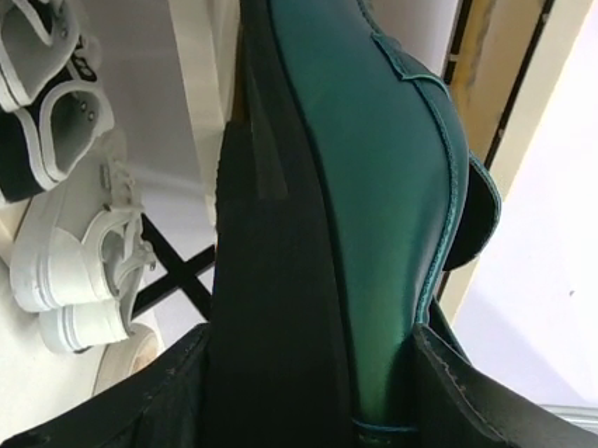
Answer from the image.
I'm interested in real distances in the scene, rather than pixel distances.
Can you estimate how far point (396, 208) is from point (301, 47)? Roughly 6.0cm.
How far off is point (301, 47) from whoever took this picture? Roughly 16.8cm.
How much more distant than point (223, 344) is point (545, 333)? Roughly 82.3cm.
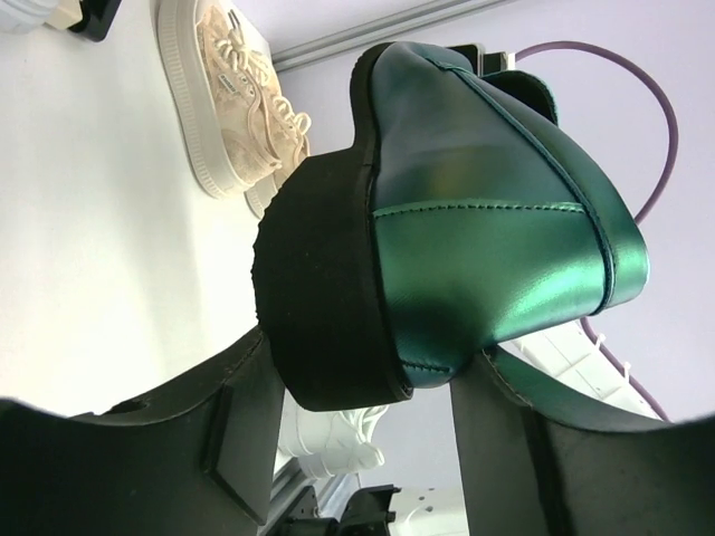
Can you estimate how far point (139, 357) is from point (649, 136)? Roughly 81.7cm.
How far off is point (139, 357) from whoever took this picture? Roughly 37.1cm.
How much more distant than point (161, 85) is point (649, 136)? Roughly 25.2cm.
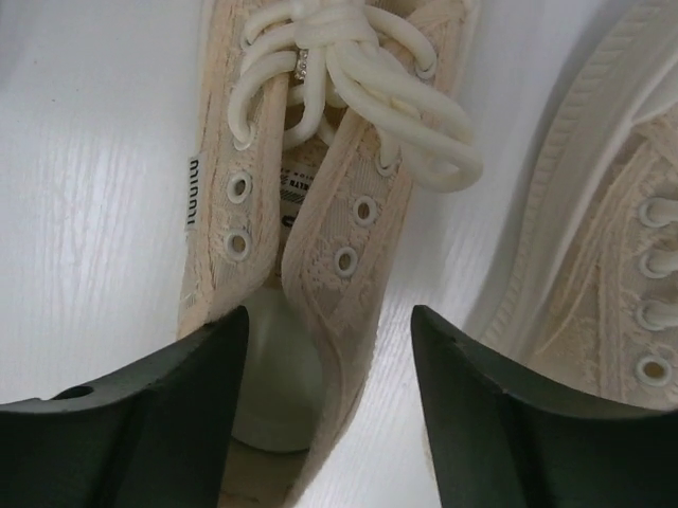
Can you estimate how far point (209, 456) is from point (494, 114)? Roughly 15.7cm.
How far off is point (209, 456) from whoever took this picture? Roughly 10.4cm.
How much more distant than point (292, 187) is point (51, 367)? Roughly 9.7cm.
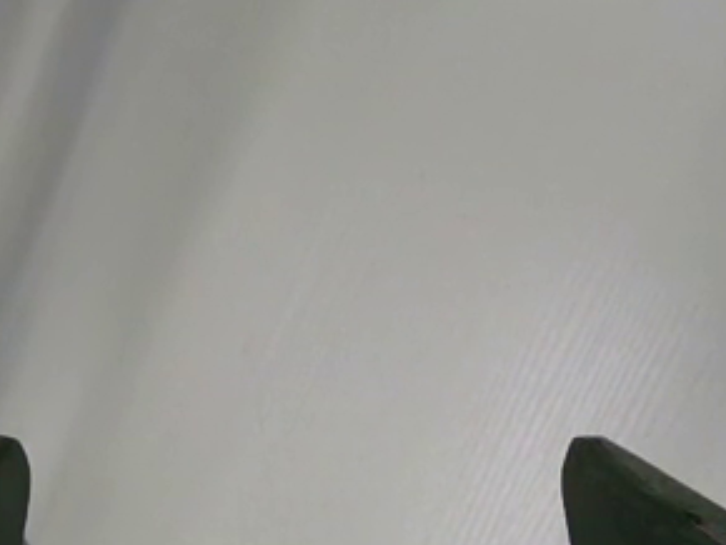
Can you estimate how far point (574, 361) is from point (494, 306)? Roughly 4.3cm.
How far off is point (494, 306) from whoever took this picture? Roughly 38.1cm.
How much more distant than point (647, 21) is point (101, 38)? Roughly 29.5cm.
